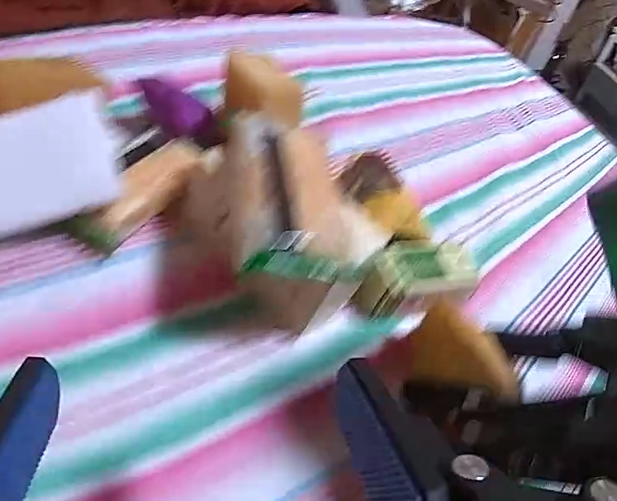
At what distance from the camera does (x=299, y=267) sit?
209 mm

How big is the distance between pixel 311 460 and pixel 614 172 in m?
0.598

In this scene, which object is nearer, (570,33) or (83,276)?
(83,276)

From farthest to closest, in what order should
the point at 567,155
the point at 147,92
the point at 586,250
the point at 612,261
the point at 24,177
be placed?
the point at 567,155
the point at 586,250
the point at 147,92
the point at 24,177
the point at 612,261

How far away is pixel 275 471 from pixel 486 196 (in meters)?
0.304

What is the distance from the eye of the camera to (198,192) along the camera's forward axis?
0.270 meters

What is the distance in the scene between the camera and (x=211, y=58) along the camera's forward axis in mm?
420

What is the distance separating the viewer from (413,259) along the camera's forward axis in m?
0.287

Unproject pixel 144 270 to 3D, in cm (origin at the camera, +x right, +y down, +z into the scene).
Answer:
(-8.5, 1.1, 25.5)

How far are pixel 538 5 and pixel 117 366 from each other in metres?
1.910

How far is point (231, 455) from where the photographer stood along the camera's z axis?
0.208 meters

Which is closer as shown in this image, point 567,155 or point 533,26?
point 567,155

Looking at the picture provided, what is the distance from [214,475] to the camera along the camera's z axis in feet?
0.654

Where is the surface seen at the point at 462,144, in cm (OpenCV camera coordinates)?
(15.3, -9.9, 47.0)

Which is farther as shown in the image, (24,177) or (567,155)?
(567,155)

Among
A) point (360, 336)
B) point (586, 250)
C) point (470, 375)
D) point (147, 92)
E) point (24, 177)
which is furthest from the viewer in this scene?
point (586, 250)

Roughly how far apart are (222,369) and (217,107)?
21.9 centimetres

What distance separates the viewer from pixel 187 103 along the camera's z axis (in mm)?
309

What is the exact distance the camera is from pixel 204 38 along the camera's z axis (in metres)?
0.441

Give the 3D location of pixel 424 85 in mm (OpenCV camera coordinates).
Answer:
(132, -176, 527)

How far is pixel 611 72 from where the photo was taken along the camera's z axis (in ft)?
7.334

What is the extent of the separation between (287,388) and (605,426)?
14.8cm

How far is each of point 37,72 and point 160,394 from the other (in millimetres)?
199
